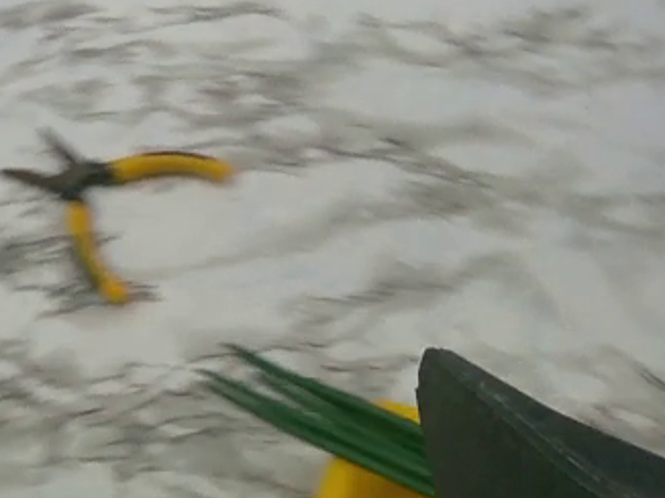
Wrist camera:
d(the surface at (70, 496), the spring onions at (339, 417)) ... 15.7 cm
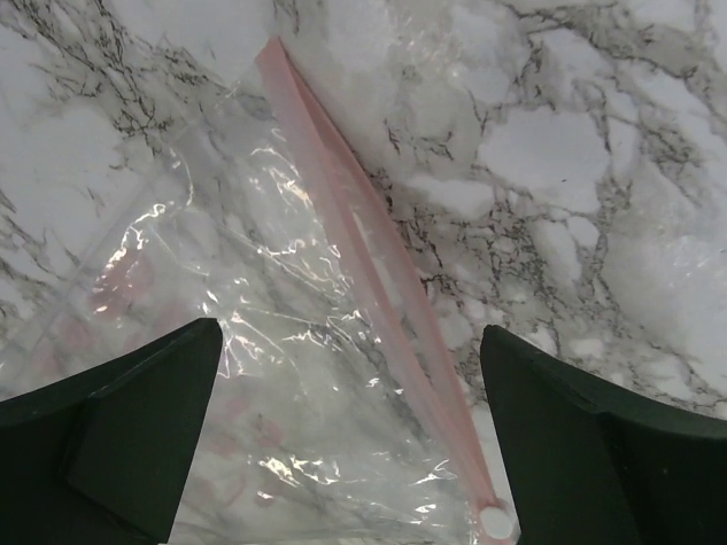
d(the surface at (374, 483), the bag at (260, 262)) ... 16.6 cm
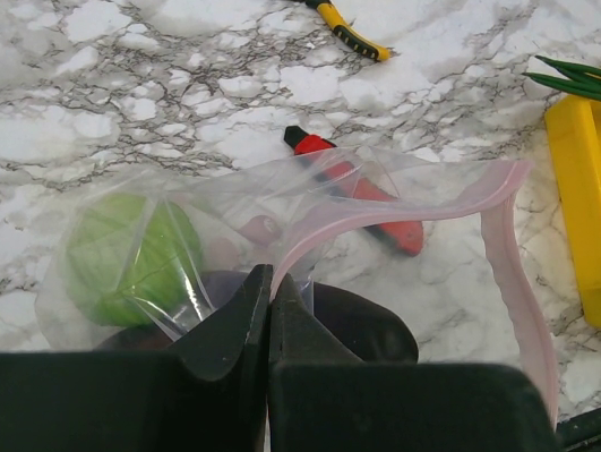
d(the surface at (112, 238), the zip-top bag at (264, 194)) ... 13.8 cm
